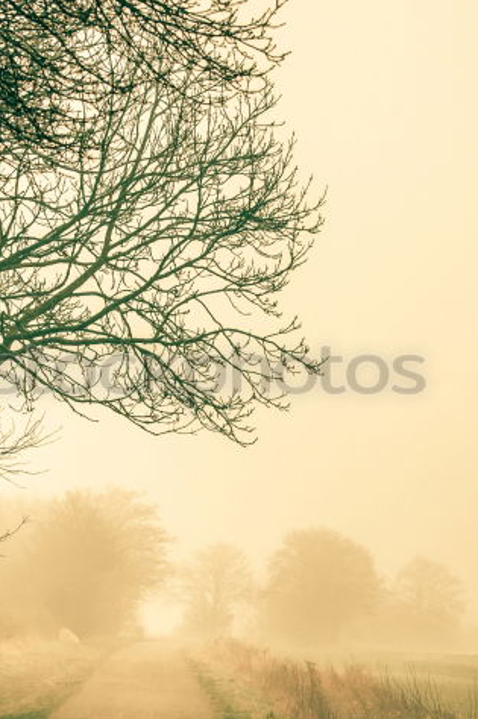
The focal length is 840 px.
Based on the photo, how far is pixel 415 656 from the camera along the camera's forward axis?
64316mm

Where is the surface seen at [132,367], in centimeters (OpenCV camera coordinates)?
(-149, 12, 1156)

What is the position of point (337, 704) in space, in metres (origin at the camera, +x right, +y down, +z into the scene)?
(1.88, 6.70, 16.41)

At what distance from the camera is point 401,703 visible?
15619mm

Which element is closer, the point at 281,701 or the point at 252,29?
the point at 252,29

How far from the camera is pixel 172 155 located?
12027mm

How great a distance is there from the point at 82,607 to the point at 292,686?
114 ft

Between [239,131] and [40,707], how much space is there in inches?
420

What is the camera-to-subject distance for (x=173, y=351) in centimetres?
1156

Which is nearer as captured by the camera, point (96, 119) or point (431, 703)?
point (96, 119)

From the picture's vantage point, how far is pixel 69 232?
39.9 feet

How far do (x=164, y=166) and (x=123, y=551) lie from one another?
43.1 metres

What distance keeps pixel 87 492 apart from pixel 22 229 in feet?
143

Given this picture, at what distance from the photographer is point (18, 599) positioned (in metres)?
52.9

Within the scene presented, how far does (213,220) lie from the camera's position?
489 inches

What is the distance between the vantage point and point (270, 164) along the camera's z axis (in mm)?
12453

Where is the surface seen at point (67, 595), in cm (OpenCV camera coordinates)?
(-1058, 1450, 5069)

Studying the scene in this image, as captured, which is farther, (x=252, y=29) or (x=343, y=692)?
(x=343, y=692)

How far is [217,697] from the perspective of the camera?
1965cm

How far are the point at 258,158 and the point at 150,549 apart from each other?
45823 mm

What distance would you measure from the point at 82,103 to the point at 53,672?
854 inches
